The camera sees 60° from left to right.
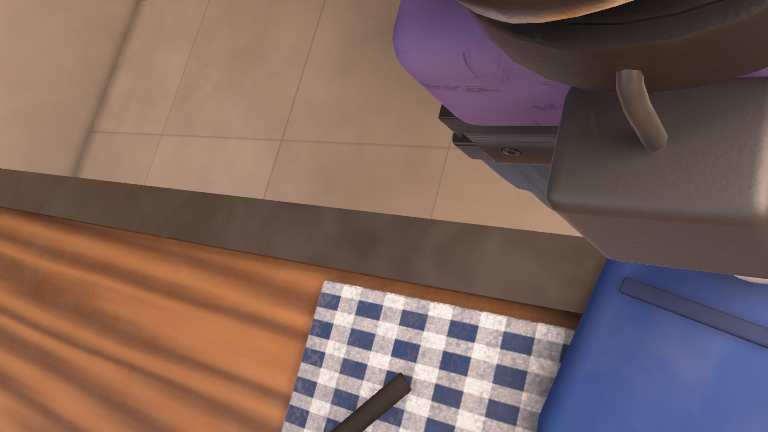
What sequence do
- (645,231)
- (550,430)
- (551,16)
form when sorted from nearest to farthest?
(551,16) → (645,231) → (550,430)

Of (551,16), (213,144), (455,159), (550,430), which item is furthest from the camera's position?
(213,144)

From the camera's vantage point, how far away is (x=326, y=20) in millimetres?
1790

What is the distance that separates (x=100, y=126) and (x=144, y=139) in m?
0.264

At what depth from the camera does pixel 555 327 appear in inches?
17.00

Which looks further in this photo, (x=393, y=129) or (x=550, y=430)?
(x=393, y=129)

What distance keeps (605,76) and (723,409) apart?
0.316 metres

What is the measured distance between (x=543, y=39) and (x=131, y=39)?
96.36 inches

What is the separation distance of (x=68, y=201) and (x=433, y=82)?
0.754 metres

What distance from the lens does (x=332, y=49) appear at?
174.2 cm

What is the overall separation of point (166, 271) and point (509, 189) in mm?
832

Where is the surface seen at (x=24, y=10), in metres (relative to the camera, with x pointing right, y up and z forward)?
(-1.094, 0.625, 2.022)

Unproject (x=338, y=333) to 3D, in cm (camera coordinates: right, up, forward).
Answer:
(-3.6, -9.2, 52.0)

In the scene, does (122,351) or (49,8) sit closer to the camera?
(122,351)

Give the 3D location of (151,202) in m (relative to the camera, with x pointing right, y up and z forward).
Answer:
(-0.241, 0.014, 0.690)

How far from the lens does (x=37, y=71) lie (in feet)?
6.797

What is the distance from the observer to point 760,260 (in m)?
0.101

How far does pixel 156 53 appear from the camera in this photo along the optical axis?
217.8 cm

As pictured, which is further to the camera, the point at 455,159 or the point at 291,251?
the point at 455,159

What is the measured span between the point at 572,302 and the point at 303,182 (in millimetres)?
1269

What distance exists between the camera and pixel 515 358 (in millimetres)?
439

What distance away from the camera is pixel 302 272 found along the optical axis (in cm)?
56.9

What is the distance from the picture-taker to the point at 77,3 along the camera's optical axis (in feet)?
7.069
